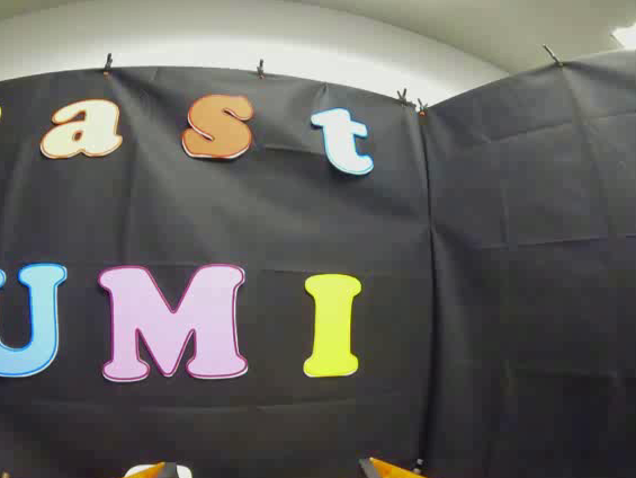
Q1. Give the depth of the surface at [260, 298] relative to the camera. Give it in centimetres.
A1. Depth: 89.5 cm.

Q2. Depth to the surface at [474, 476], please. Give it in centimetres.
A2. It's about 77.2 cm away.

Q3. Which one is more distant from the lens: the surface at [292, 195] or the surface at [535, 351]?
A3. I think the surface at [292, 195].

Q4. Compare the surface at [360, 221] with the surface at [239, 273]: which one is closer to the camera?
A4. That would be the surface at [239, 273].

Q5. i need the depth for the surface at [318, 173]
Give it in centimetres.
A5. Somewhere near 107.1 cm.

